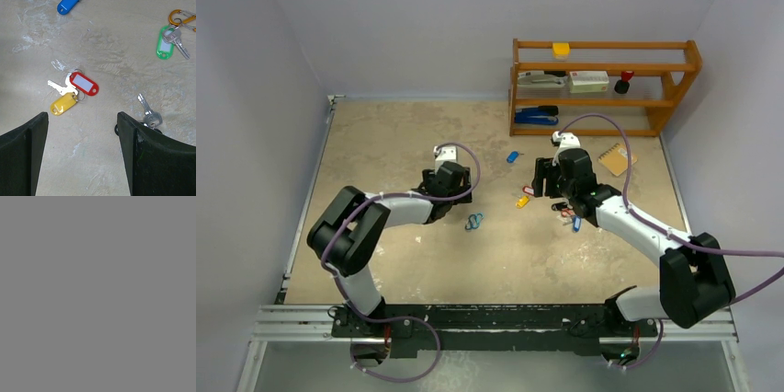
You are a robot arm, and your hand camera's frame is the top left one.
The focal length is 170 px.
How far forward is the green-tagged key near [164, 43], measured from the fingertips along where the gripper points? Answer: I'd say 13 centimetres.
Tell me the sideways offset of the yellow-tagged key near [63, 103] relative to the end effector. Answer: 3 centimetres to the left to line up with the yellow-tagged key near [63, 103].
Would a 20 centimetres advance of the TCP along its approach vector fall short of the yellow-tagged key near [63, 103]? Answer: No
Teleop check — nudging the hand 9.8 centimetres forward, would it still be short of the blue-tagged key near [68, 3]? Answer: Yes
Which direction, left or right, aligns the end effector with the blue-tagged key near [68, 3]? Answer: My answer: left.
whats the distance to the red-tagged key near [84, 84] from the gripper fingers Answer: Around 11 centimetres, I'd say.
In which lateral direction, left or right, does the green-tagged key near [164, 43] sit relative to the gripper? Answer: From what I can see, right.
